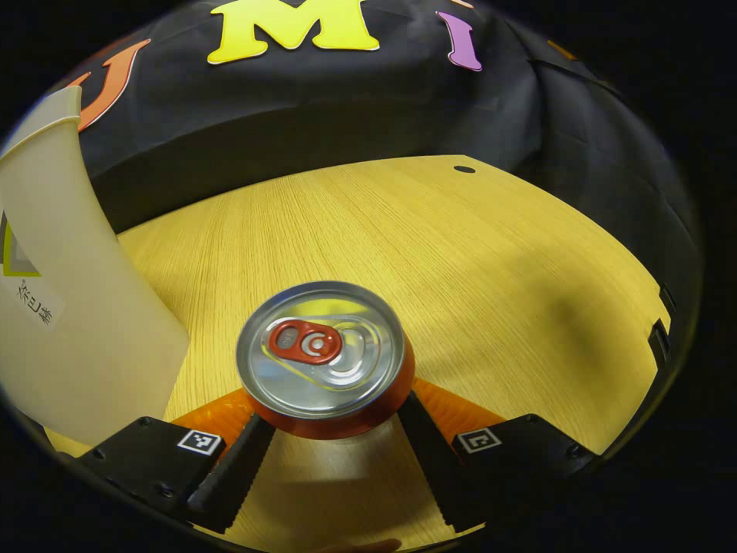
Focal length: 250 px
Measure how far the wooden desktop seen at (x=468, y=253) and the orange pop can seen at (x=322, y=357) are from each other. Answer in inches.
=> 9.0 inches
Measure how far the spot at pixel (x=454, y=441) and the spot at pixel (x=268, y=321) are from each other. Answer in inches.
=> 3.4 inches
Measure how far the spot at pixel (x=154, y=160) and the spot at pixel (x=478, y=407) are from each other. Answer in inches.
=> 23.3 inches
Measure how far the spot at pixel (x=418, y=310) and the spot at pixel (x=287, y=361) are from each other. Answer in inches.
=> 5.7 inches
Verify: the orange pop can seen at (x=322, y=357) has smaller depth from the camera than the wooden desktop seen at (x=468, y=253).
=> Yep
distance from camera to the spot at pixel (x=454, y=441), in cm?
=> 6.8 centimetres
